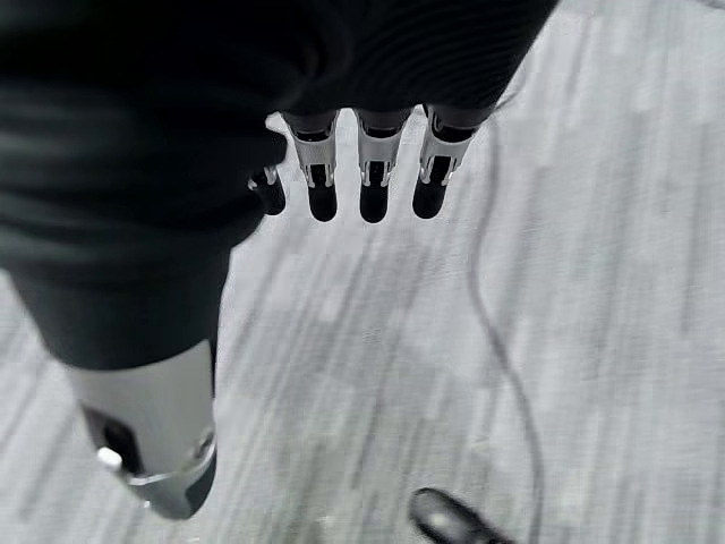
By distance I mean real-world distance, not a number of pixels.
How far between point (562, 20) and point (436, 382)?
812mm

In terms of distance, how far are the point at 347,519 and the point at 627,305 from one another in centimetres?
55.7

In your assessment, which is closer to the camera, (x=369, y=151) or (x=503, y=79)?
(x=503, y=79)

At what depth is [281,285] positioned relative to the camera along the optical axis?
676 millimetres

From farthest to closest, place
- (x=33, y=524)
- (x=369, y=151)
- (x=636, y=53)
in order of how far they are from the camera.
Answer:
1. (x=636, y=53)
2. (x=33, y=524)
3. (x=369, y=151)

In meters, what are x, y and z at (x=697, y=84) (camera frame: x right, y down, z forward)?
(0.673, -0.390, 0.674)

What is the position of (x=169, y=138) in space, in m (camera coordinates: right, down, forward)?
(-0.024, -0.021, 0.049)

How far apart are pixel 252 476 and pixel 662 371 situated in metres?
0.662

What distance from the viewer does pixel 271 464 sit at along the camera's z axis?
23.11 inches

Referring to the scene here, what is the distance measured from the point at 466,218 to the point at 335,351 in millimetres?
344

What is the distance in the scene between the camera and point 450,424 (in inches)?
22.22

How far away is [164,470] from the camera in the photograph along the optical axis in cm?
7.5

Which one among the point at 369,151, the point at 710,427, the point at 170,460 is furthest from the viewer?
the point at 710,427

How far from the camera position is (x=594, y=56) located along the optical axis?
729 mm

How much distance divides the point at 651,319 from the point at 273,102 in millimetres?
715

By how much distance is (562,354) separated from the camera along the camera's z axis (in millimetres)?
575

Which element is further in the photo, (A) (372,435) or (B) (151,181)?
(A) (372,435)

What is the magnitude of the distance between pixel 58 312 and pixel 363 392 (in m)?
0.571

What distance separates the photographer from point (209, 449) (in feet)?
0.277

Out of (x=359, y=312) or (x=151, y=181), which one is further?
(x=359, y=312)

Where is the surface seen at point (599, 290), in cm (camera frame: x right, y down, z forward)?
(41.9, 0.4, 59.4)

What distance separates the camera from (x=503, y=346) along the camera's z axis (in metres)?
0.590

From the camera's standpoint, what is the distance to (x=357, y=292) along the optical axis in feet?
2.117
